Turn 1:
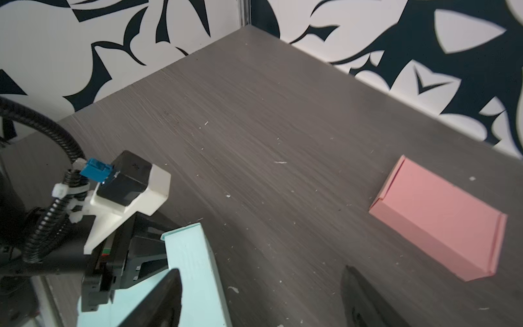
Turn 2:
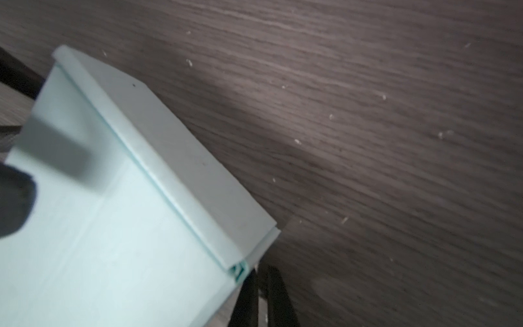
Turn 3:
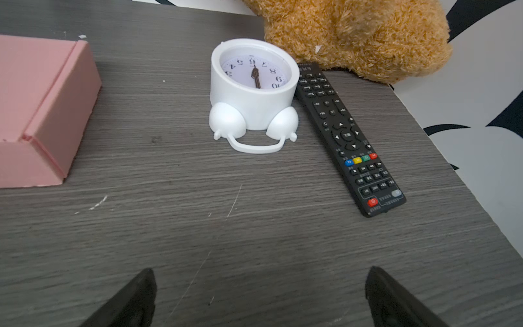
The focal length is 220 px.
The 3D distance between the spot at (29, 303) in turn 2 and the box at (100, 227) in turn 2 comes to 44 millimeters.
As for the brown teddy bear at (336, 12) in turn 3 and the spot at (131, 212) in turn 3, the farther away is the brown teddy bear at (336, 12) in turn 3.
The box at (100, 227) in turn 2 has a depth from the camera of 72 millimeters.
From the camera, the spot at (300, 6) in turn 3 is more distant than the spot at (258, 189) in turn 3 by 49 millimeters.
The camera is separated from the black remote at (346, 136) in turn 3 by 214 millimeters.
